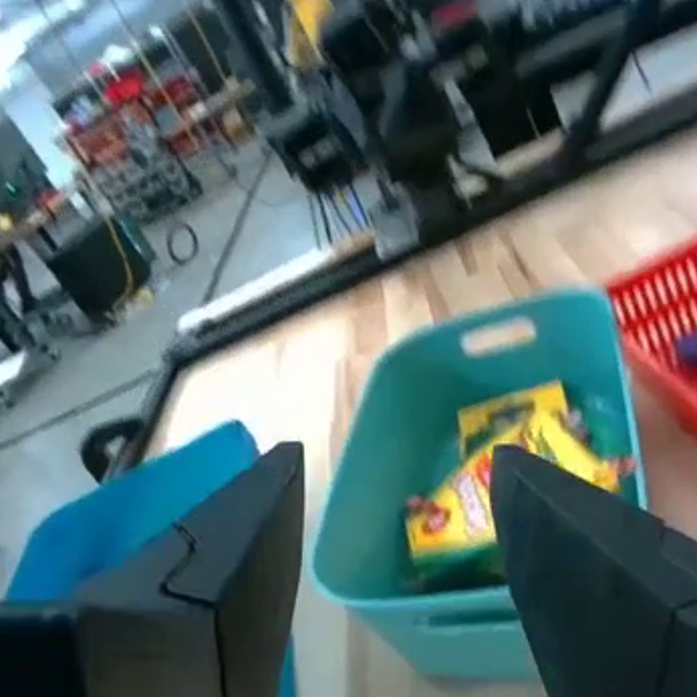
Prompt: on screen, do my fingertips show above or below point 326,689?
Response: The fingertips appear above point 326,689 in the photo.

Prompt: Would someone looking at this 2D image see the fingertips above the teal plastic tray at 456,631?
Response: Yes.

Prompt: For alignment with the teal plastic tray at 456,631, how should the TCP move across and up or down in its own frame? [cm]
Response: The gripper should go 3.5 centimeters to the right and 13.1 centimeters down.

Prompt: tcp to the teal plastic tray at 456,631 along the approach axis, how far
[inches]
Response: Roughly 4.0 inches.

